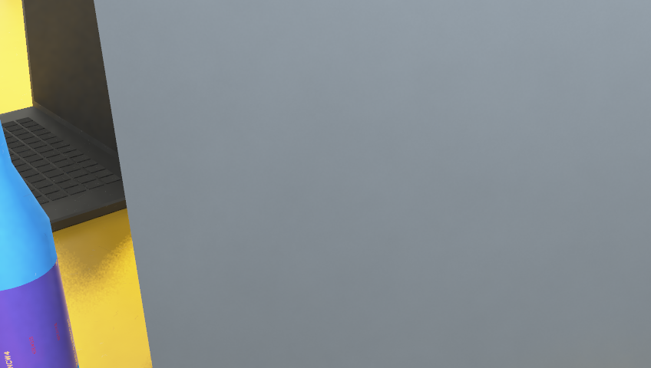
Prompt: Say the depth of the spot at pixel (377, 11). Tell me briefly.
Response: Around 317 mm.

Prompt: Say the depth of the spot at pixel (76, 330). Tell me briefly.
Response: Around 660 mm.

Prompt: Say the depth of the spot at pixel (18, 357). Tell me briefly.
Response: Around 507 mm.

